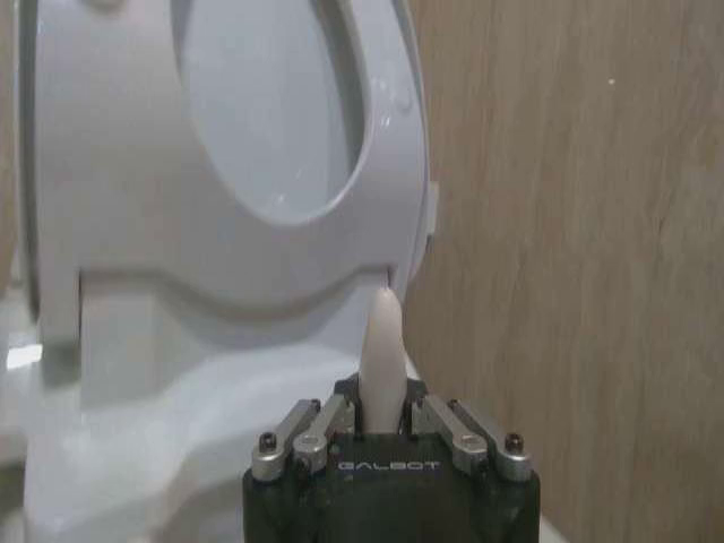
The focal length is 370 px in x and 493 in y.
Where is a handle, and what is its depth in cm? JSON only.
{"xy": [381, 341], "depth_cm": 17.1}
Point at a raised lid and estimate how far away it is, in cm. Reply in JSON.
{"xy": [260, 102], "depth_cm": 40.5}
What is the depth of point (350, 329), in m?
0.403
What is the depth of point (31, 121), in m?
0.241
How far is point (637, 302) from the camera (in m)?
0.533
